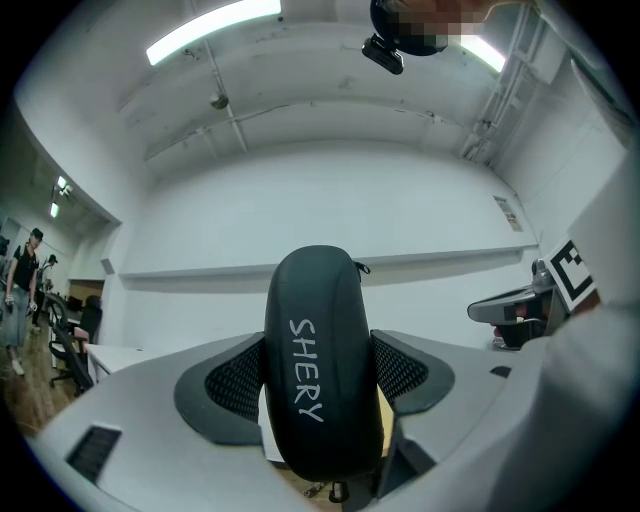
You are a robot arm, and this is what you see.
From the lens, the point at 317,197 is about 118.1 cm away.
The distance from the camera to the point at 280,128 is 144.5 cm.
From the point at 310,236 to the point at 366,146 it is 144.7 cm.
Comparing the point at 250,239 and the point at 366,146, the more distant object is the point at 366,146.
